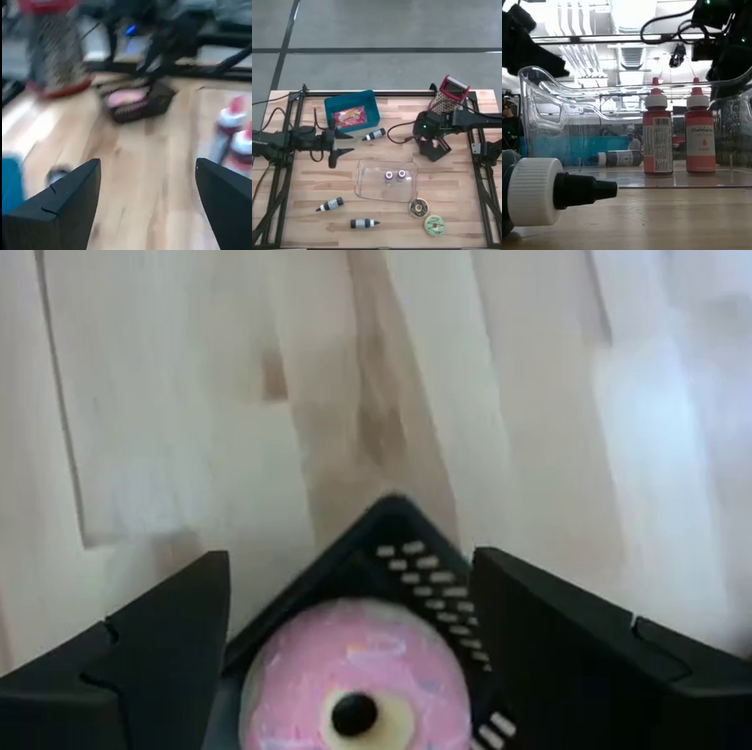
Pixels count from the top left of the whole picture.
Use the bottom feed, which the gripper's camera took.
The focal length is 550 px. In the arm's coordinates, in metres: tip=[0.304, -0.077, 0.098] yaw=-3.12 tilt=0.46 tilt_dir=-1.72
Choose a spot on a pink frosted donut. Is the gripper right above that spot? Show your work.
Pink frosted donut: pixel (350, 702)
Where the gripper would land: (330, 564)
Gap right in the picture ≈ 0.011 m
Gap up in the picture ≈ -0.050 m
Picture right, in the arm's axes = (cos(yaw), sin(yaw)) = (cos(-3.12), sin(-3.12)) = (-1.000, -0.022)
Picture up, in the arm's axes = (-sin(yaw), cos(yaw)) = (0.022, -1.000)
Move = gap right × picture right + gap up × picture up = 0.011 × (-1.000, -0.022) + (-0.050) × (0.022, -1.000) = (-0.012, 0.050) m
Target = tip + move = (0.304, -0.077) + (-0.012, 0.050) = (0.292, -0.027) m
Distance to move = √((-0.012)² + 0.050²) = 0.051 m
Lined up (within 0.02 m)? 0.051 ≥ 0.02, so no
